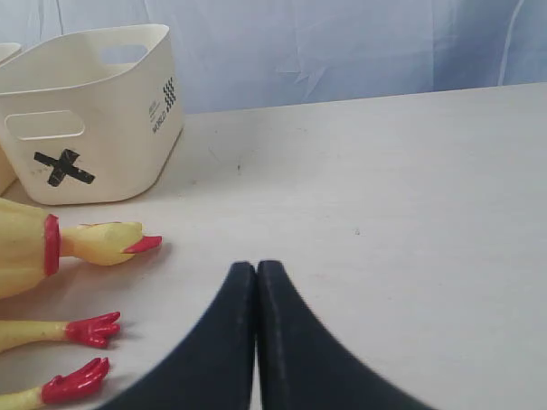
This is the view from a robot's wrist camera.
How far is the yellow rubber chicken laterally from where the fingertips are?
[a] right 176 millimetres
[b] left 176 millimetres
[b] left 176 millimetres
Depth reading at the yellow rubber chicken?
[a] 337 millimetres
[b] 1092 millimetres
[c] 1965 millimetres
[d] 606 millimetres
[a] 337 millimetres
